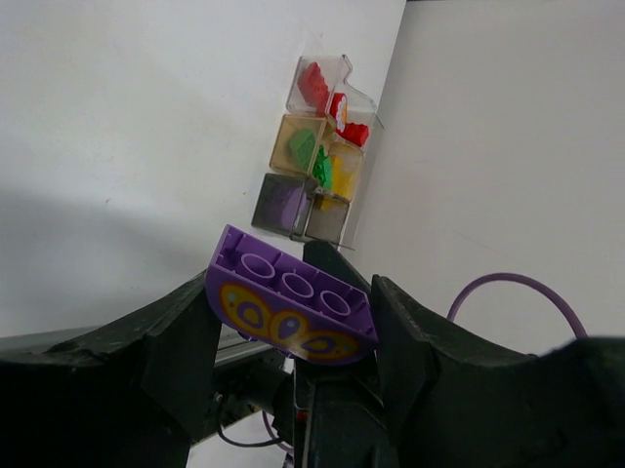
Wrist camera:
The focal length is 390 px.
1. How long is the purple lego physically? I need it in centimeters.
Approximately 6.1 centimeters
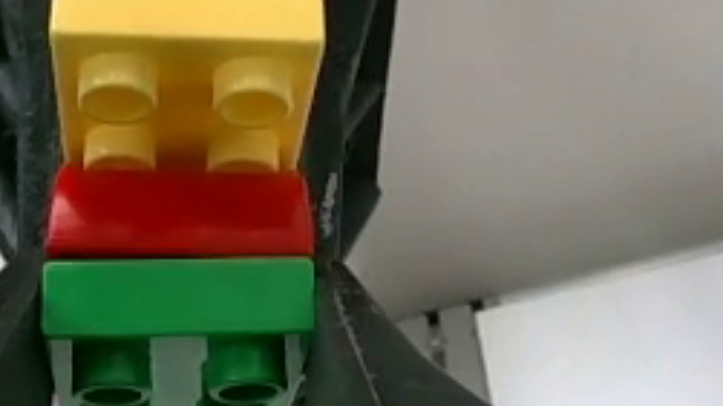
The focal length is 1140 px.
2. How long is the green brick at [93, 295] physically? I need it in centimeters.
Approximately 3.1 centimeters
